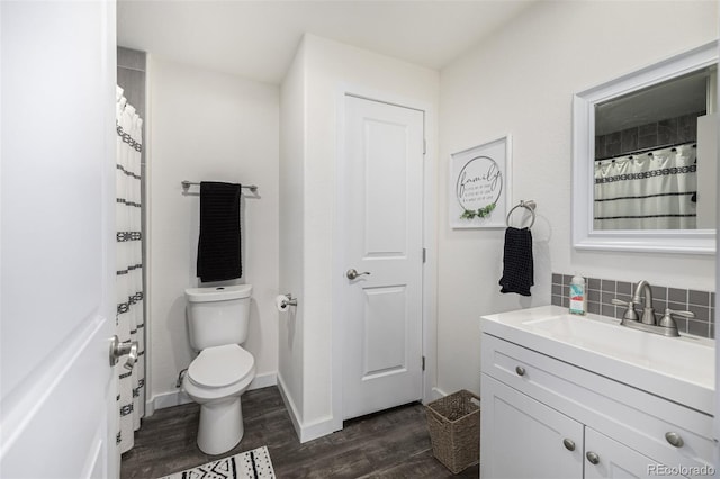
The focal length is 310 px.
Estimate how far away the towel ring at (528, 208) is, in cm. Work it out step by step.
Edge pixels: (506, 214), (536, 214)
Real span ≈ 15.5 cm
Apparent span = 536 − 506 = 30 px
Depth = focal length × real span / apparent span = 310 × 15.5 / 30 = 160.2 cm
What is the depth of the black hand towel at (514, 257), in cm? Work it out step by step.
Edge pixels: (524, 227), (516, 294)
Real span ≈ 33.9 cm
Apparent span = √((524 − 516)² + (294 − 227)²) = 67 px
Depth = focal length × real span / apparent span = 310 × 33.9 / 67 = 156.9 cm
